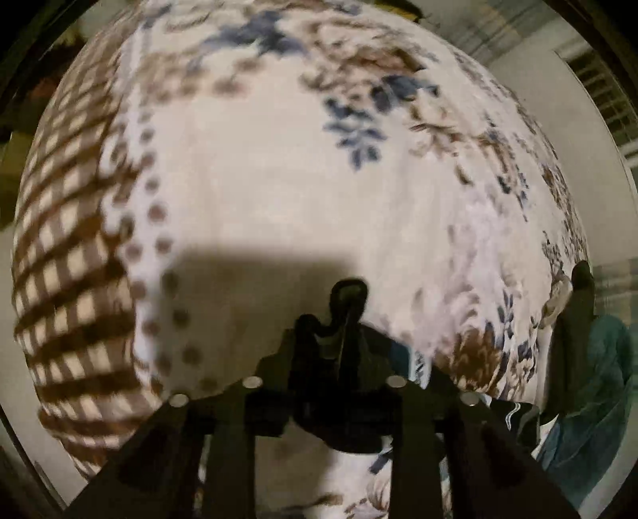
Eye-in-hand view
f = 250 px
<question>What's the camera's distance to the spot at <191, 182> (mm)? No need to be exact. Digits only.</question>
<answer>125</answer>
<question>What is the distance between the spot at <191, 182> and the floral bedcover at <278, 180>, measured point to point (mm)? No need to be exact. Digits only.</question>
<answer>55</answer>
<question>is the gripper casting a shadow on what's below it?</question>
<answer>Yes, it is.</answer>
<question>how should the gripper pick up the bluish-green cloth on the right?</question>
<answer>Pinch a raised fold and lift slowly so it doesn't snag on the dark item next to it.</answer>
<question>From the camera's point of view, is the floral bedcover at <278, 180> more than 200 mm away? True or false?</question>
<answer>false</answer>
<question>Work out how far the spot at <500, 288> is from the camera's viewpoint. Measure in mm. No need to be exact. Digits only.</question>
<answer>240</answer>
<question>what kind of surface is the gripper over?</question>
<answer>It's over a bed-like surface with a light floral cover that has a brown checked section.</answer>
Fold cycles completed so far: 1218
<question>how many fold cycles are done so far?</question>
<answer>1218 fold cycles have been completed so far.</answer>
